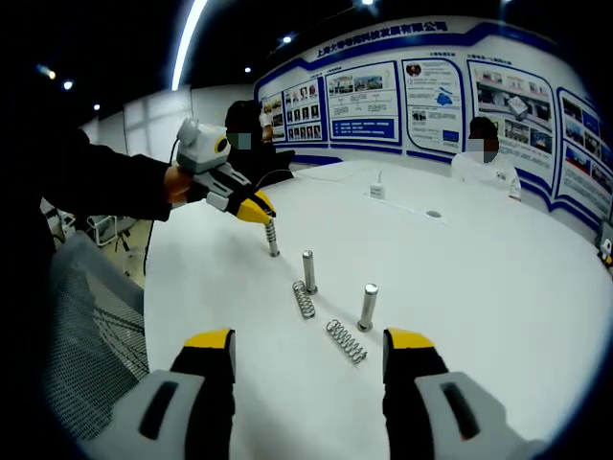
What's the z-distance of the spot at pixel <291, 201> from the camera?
55.5 centimetres
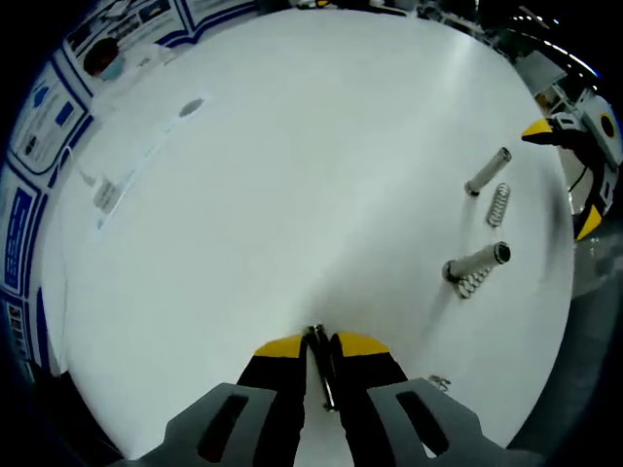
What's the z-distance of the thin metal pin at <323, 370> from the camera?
11.1 centimetres
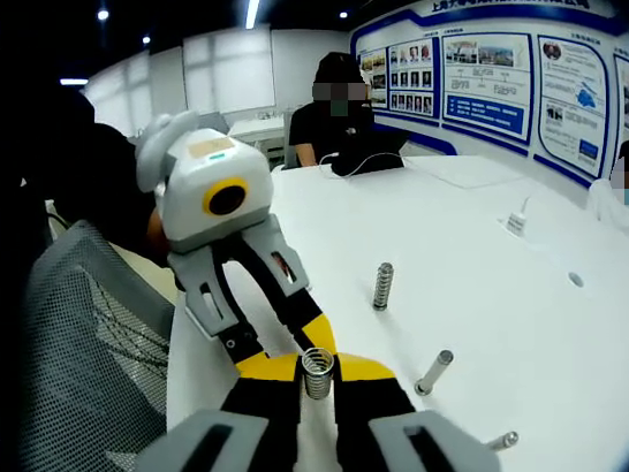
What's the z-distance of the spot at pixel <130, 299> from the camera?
21.4 centimetres
